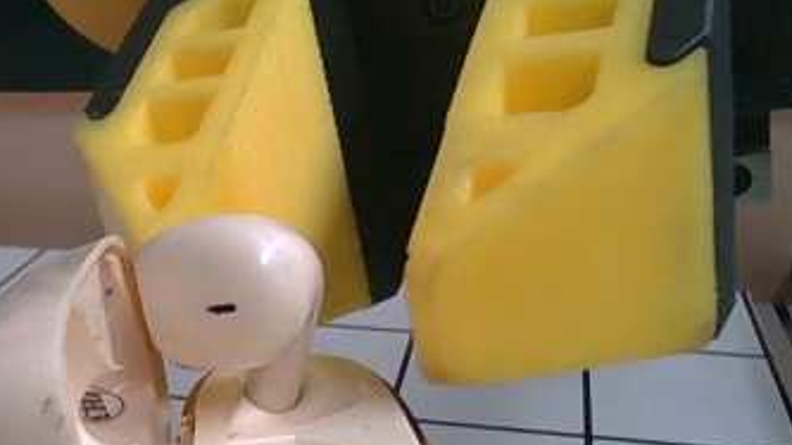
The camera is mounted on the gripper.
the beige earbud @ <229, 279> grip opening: 1.6cm
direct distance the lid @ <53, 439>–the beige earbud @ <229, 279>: 2.3cm
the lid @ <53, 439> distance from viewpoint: 6.7cm
